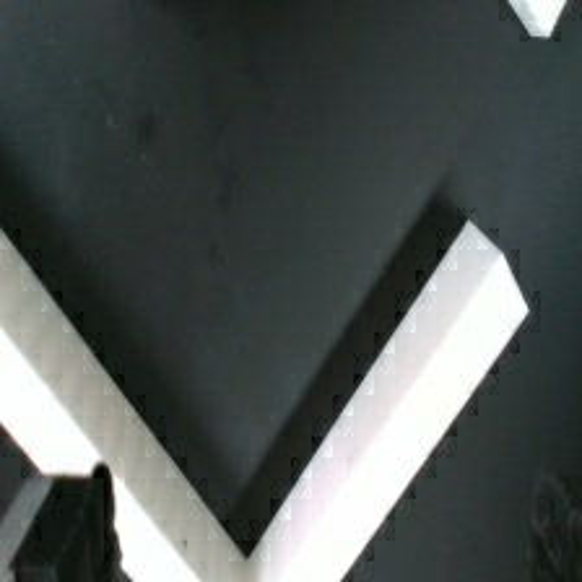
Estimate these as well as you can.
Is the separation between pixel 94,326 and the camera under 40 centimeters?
Yes.

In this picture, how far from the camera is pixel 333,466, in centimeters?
It's roughly 19.5 centimeters from the lens.

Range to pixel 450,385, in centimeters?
The depth is 17.7 centimeters.

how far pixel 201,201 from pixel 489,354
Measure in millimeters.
Best guess: 130 millimeters.

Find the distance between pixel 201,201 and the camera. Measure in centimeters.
Roughly 18.2 centimeters.

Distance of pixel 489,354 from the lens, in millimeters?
The depth is 175 millimeters.

